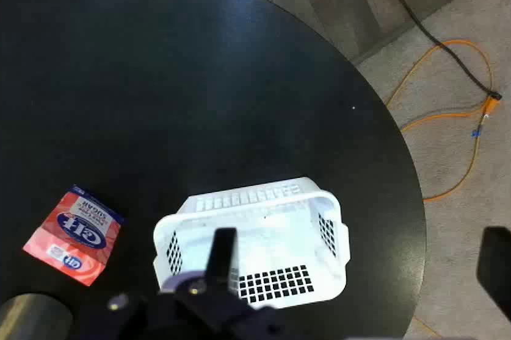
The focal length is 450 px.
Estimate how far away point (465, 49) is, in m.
1.463
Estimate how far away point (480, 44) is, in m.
1.463
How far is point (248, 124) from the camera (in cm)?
72.3
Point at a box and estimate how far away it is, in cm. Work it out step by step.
Pixel: (70, 243)
Endpoints: (48, 216), (108, 258)
Apparent size = sqrt((108 - 48)^2 + (258 - 216)^2) = 73 px
Actual size: about 9.8 cm
Distance = focal length * actual size / apparent size = 450 * 9.8 / 73 = 60.4 cm
